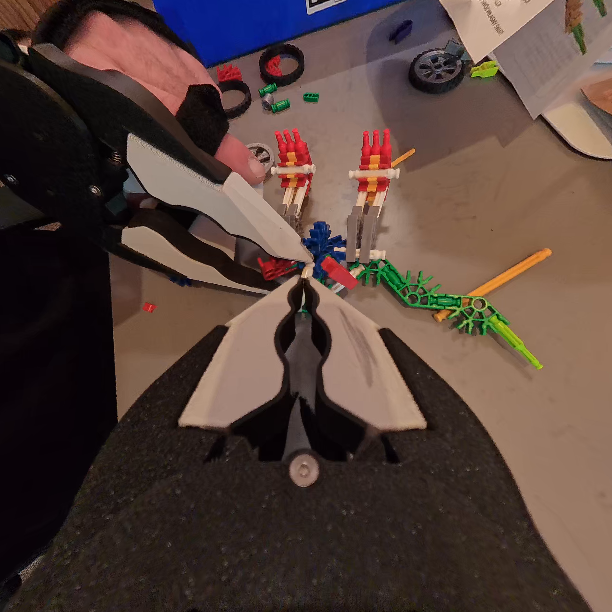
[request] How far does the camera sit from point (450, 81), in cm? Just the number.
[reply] 21.5
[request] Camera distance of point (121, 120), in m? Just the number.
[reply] 0.102
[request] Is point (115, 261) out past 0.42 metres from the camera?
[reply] no
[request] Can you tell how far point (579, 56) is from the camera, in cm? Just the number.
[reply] 14.5
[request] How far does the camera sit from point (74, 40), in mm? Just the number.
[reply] 115
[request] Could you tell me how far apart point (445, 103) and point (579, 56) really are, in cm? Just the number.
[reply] 8.7
